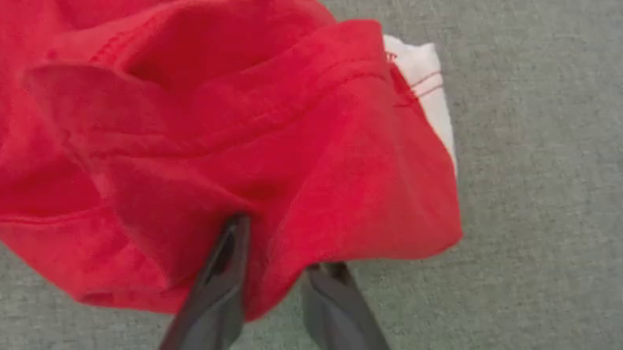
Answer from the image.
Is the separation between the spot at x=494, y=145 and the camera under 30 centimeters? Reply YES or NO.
YES

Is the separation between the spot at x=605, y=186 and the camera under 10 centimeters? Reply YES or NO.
NO

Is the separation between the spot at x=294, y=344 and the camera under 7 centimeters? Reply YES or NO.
NO

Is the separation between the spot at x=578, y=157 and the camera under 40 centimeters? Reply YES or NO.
YES

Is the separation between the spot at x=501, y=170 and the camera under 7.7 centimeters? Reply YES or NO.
NO

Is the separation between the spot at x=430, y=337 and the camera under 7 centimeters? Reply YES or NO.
NO

